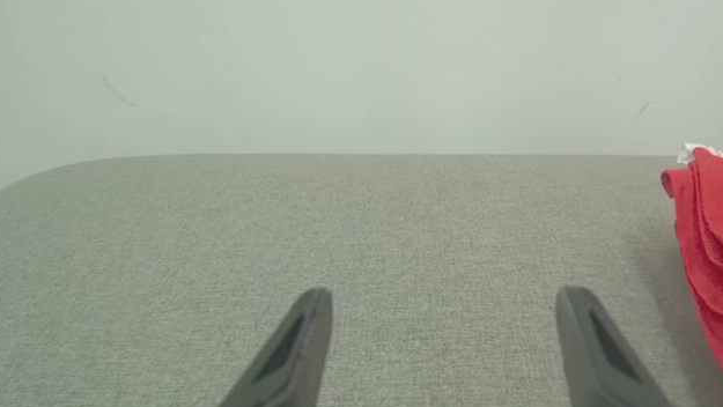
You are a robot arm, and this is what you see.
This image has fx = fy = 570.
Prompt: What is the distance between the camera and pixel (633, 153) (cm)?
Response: 65.8

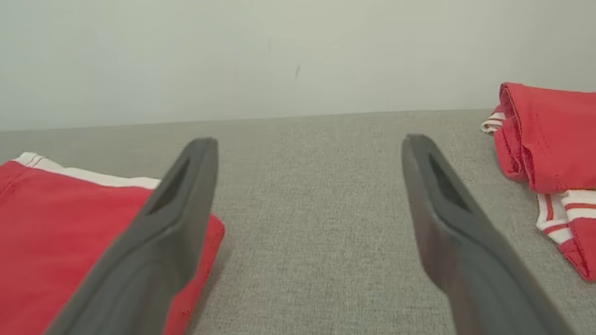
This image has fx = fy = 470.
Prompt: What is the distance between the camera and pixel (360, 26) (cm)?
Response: 58.3

